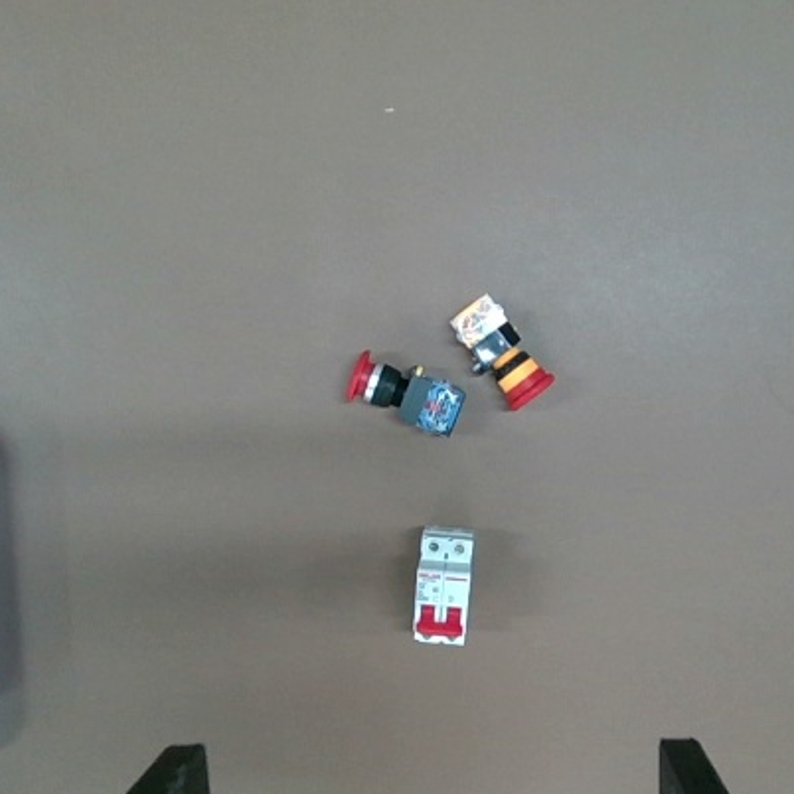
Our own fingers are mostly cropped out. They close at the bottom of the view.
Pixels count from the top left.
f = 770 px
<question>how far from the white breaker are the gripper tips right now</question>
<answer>34.4 cm</answer>
